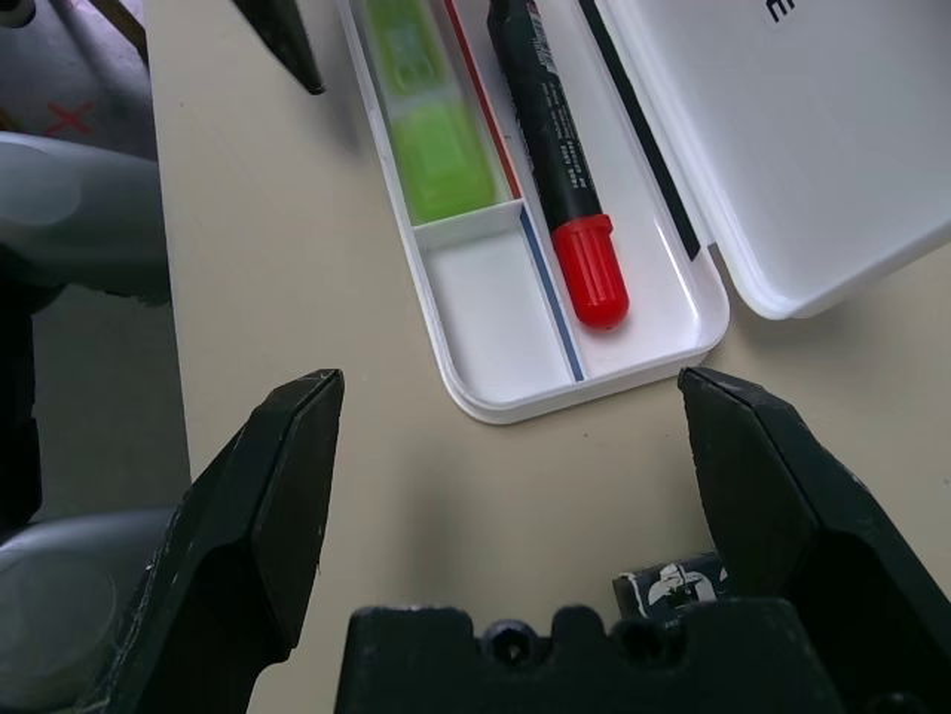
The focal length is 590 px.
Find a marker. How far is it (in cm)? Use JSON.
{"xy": [580, 226], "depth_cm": 17.7}
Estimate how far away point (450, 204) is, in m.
0.184
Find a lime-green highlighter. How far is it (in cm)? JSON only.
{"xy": [443, 167], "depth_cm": 18.7}
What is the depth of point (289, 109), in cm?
21.1
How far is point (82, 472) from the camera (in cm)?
95.8
